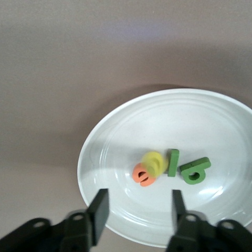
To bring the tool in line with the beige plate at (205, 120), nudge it right.
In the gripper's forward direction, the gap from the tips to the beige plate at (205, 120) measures 4 centimetres.
